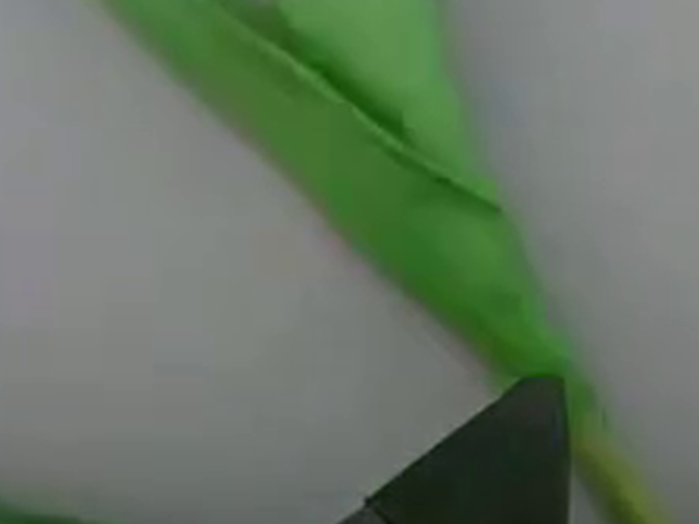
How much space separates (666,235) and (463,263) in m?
0.028

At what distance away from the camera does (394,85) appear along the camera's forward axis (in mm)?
116

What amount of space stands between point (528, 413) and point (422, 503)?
19mm

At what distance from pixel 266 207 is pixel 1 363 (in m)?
0.034

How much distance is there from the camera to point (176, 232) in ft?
0.429

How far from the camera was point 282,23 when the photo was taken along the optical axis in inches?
4.95

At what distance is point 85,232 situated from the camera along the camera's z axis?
132 mm

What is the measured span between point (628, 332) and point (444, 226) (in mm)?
28

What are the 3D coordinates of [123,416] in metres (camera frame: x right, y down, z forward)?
(-0.025, 0.018, 0.127)

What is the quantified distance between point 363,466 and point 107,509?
0.029 metres

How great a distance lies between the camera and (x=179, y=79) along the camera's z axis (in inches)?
5.27

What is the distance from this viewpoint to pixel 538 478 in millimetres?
88

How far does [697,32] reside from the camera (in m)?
0.130

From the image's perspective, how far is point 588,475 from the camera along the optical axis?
12.2cm

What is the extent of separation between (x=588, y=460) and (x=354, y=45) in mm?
56

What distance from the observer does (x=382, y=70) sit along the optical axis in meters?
0.117

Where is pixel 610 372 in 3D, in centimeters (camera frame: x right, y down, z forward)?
(3.3, 1.4, 12.4)

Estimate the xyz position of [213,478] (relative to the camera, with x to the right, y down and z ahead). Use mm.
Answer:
(-15, 25, 126)
